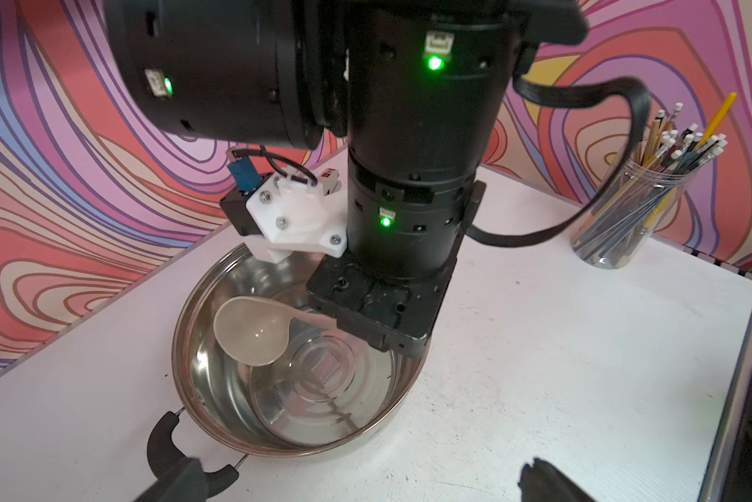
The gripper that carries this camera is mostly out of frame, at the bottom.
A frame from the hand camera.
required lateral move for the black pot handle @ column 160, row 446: left
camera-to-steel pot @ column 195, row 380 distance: 12 inches
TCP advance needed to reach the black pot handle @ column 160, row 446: 5 inches
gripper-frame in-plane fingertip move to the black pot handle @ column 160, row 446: left by 6 inches and down by 5 inches
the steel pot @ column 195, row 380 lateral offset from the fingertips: left by 6 inches
